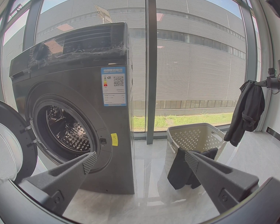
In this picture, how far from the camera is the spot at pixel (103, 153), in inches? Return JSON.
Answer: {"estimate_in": 12.1}
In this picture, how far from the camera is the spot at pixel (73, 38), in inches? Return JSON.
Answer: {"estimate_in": 6.4}
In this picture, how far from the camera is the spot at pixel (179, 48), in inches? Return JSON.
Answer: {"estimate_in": 27.8}
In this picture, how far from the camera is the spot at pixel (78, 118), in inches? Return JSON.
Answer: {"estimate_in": 10.0}
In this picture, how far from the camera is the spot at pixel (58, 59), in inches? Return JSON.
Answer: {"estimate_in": 7.1}
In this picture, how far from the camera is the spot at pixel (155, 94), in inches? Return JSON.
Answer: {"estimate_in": 29.4}
